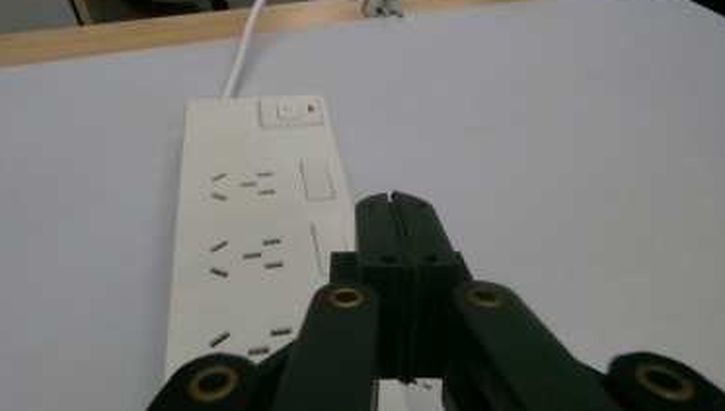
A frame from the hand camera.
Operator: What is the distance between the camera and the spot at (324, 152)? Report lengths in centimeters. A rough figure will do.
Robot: 24 cm
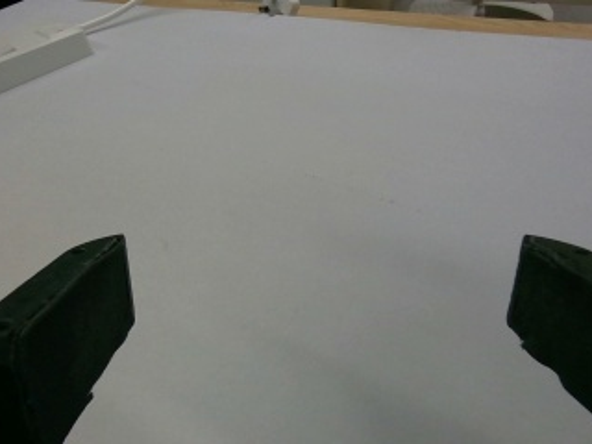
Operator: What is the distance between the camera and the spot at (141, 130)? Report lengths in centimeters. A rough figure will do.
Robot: 28 cm
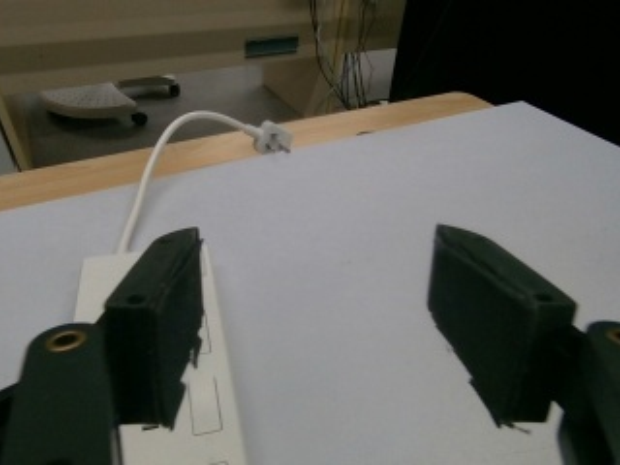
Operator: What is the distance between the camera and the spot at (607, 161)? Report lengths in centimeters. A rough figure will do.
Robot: 51 cm
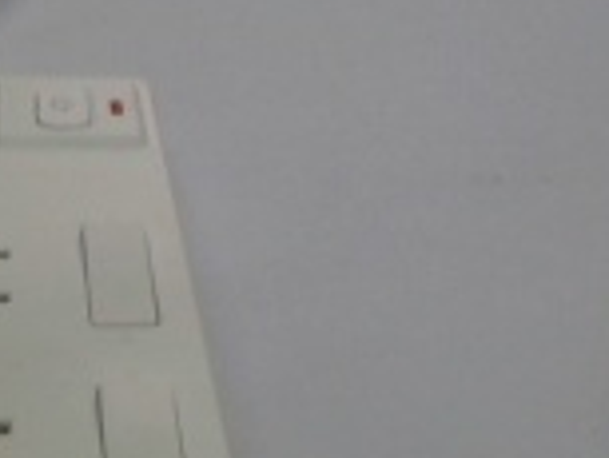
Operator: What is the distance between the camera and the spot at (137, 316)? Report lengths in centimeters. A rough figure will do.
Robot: 17 cm
